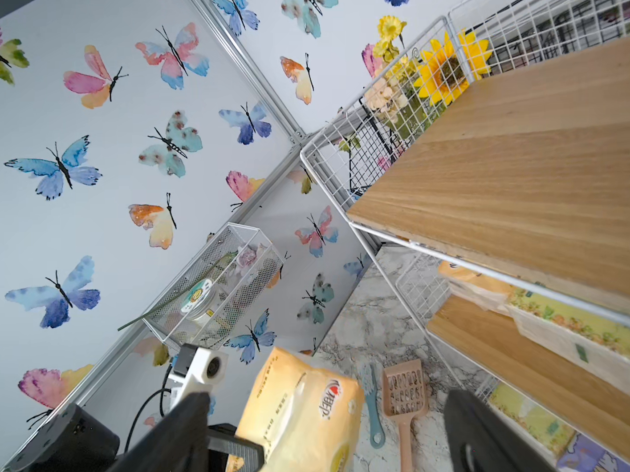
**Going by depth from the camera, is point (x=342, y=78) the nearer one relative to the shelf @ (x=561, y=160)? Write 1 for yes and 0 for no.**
0

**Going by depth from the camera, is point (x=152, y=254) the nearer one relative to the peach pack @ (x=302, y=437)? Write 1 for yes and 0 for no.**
0

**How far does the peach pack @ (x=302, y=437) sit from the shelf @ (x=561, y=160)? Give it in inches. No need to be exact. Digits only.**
10

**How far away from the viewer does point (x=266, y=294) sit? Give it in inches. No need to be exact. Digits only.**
33

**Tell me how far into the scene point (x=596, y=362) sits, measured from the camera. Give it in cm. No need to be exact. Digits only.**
20

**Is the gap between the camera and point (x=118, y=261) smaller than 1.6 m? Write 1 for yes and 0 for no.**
1

